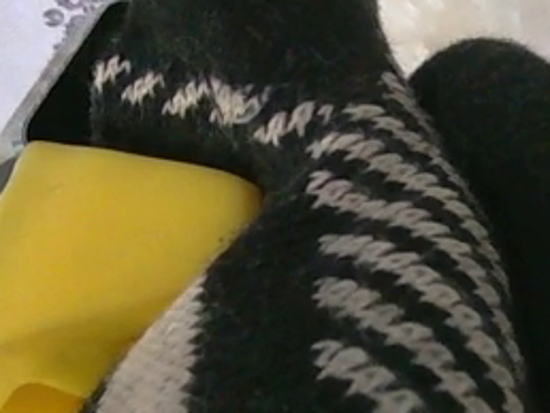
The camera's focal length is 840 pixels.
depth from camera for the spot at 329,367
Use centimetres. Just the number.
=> 6.3
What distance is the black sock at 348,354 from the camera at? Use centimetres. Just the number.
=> 6.4
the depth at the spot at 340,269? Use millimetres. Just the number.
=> 69
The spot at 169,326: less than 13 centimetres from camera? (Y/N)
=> Y
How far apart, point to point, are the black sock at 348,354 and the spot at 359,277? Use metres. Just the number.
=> 0.007
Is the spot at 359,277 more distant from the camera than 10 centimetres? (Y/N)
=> N
